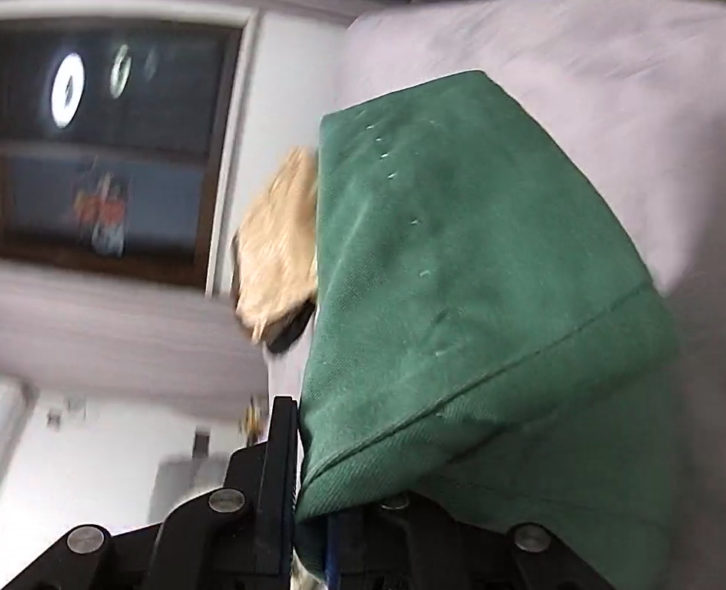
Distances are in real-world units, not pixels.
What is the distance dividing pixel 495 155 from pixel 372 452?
0.350 ft

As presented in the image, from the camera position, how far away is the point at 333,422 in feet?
0.301

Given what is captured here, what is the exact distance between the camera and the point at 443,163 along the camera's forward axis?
146 millimetres

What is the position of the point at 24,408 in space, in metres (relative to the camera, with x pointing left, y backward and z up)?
(1.831, -1.898, -0.647)

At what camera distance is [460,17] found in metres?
0.452

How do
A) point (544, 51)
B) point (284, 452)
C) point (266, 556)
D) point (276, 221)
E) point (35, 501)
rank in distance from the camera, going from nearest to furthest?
1. point (266, 556)
2. point (284, 452)
3. point (544, 51)
4. point (276, 221)
5. point (35, 501)

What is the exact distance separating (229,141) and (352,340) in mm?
1748

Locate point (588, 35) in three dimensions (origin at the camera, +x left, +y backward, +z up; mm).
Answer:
(-164, -248, 178)

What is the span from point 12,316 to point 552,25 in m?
2.428

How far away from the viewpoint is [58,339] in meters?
1.874

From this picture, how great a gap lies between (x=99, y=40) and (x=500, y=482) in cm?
197.8

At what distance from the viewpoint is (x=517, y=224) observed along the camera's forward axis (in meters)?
0.121

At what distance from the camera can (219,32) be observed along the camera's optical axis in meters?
1.473

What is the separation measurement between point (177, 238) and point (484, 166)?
2.004m

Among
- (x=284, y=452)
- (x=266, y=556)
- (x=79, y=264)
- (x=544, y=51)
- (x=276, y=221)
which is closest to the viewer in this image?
(x=266, y=556)

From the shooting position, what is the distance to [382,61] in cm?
71.8

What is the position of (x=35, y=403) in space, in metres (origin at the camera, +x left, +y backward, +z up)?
(1.788, -1.950, -0.621)

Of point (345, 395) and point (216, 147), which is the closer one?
point (345, 395)

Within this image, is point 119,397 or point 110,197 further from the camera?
point 119,397

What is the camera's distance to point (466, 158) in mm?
145

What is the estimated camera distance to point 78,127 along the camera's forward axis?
155.2 centimetres

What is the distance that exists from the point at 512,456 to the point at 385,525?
0.159 feet

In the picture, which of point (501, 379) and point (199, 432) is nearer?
point (501, 379)
